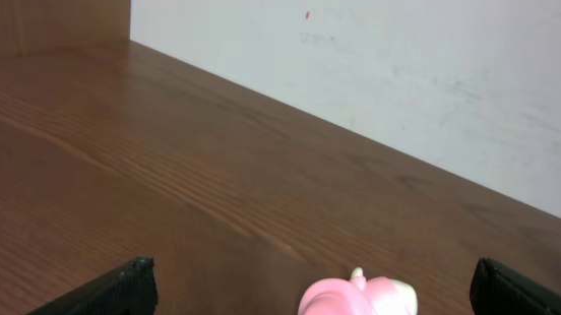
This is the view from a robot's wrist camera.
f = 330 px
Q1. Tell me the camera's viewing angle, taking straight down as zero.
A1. 59°.

